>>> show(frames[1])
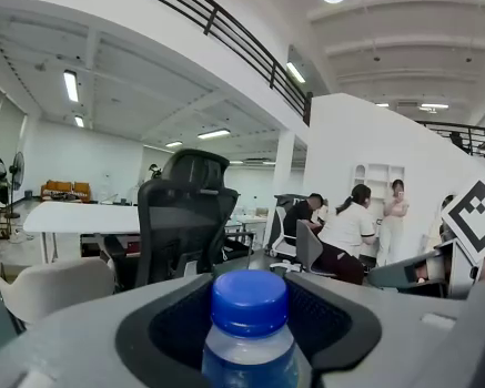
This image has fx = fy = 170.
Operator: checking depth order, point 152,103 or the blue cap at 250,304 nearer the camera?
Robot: The blue cap at 250,304.
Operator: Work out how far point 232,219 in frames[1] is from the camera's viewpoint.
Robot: Approximately 2.69m.
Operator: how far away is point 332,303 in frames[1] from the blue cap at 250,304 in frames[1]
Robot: Approximately 0.04m.
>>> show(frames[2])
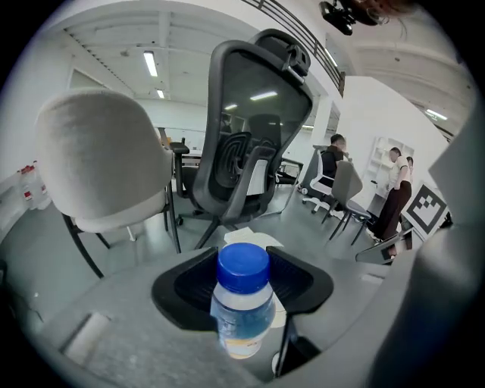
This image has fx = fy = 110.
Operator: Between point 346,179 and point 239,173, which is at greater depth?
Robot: Point 346,179.
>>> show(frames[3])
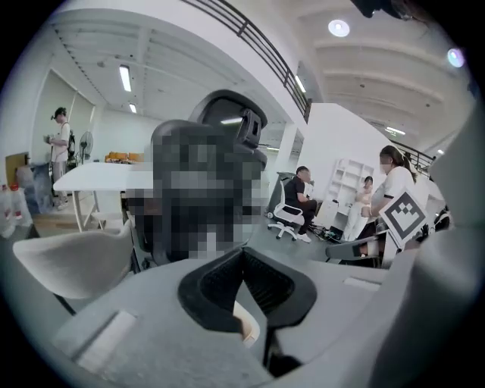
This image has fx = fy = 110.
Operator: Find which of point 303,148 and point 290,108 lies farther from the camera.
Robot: Point 303,148.
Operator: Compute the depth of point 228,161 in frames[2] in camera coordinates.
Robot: Approximately 0.48m.
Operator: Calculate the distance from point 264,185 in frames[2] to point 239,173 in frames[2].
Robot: Approximately 0.14m.
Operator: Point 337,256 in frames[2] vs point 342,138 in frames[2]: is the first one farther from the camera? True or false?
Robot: False.
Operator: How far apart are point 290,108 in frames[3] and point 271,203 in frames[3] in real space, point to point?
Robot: Approximately 2.31m.
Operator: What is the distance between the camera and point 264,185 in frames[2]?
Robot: Approximately 0.54m.
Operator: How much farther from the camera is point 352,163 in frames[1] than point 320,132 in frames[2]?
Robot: 0.84m.
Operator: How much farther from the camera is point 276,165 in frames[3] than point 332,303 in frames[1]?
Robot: 2.84m.
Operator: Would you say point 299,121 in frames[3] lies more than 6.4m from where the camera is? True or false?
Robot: False.
